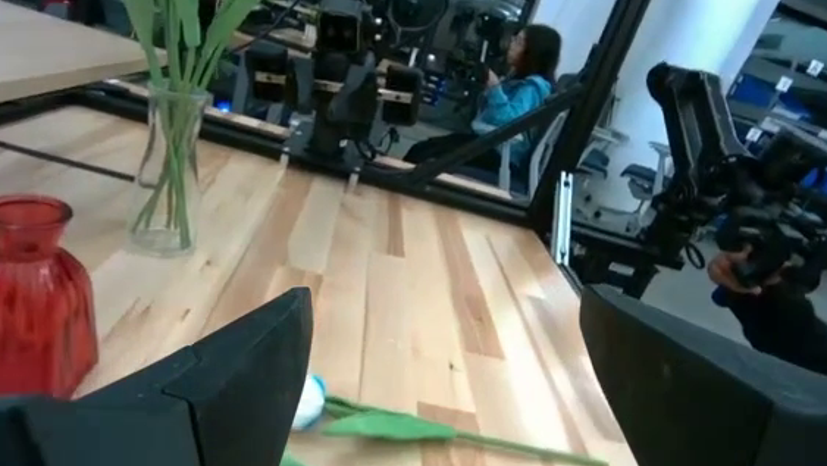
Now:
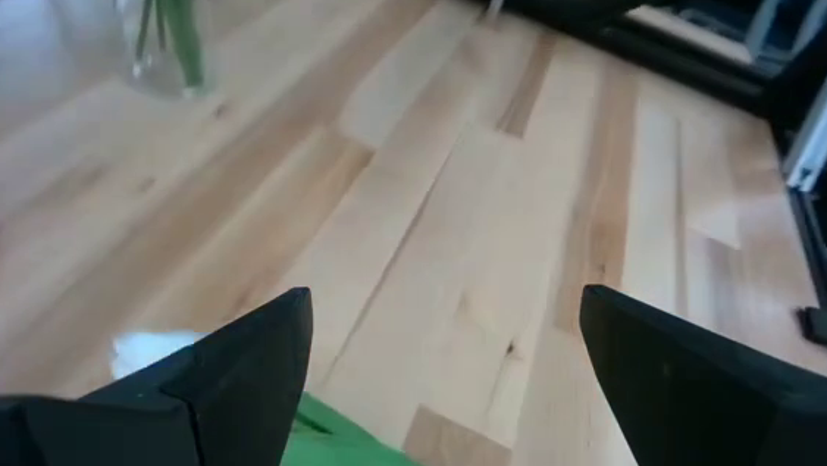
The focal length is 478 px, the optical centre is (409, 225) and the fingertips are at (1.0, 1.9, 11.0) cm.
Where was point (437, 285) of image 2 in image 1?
[396, 343]
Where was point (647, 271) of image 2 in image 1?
[504, 317]
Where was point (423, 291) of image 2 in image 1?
[390, 347]
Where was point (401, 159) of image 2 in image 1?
[340, 278]
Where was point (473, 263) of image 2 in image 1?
[410, 328]
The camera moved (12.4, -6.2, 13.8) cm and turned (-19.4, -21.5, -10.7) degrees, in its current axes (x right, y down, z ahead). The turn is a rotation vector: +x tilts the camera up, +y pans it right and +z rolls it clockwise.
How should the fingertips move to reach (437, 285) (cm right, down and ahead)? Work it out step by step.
Match in image 1: (396, 343)
Lens distortion: small
With the camera's turn undone = (396, 343) rotated by (19.4, 21.5, 10.7) degrees = (574, 193)
Disparity in x = 574 - 437 = 137 px
Pixels from centre = 574 - 409 = 165 px
Depth = (focal length * move right - pixels from centre * move ahead) / disparity = (478 * 12.4 - 165 * 13.8) / 137 = (5927.2 - 2277) / 137 = 3650.2 / 137 = 26.6 cm
Right of the camera = (x - centre x) * depth / focal length = (437 - 409) * 26.6 / 478 = 1.6 cm
Down from the camera = (y - centre y) * depth / focal length = (285 - 225) * 26.6 / 478 = 3.3 cm
From the fingertips = (right, down, depth) - fingertips = (1.6, 3.3, 26.6) - (1.0, 1.9, 11.0) = (0.6, 1.4, 15.6) cm
Is that point where the fingertips would close? no
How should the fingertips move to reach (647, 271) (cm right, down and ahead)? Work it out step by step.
Match in image 1: (504, 317)
Lens distortion: small
With the camera's turn undone = (504, 317) rotated by (19.4, 21.5, 10.7) degrees = (707, 191)
Disparity in y = 191 - 271 = -80 px
Pixels from centre = 191 - 225 = -34 px
Depth = (focal length * move down - pixels from centre * move ahead) / disparity = (478 * (-6.2) - (-34) * 13.8) / (-80) = (-2963.6 - (-469.2)) / (-80) = -2494.4 / (-80) = 31.2 cm
Right of the camera = (x - centre x) * depth / focal length = (647 - 409) * 31.2 / 478 = 15.5 cm
Down from the camera = (y - centre y) * depth / focal length = (271 - 225) * 31.2 / 478 = 3.0 cm
From the fingertips = (right, down, depth) - fingertips = (15.5, 3.0, 31.2) - (1.0, 1.9, 11.0) = (14.5, 1.1, 20.2) cm
Is that point where the fingertips would close? no
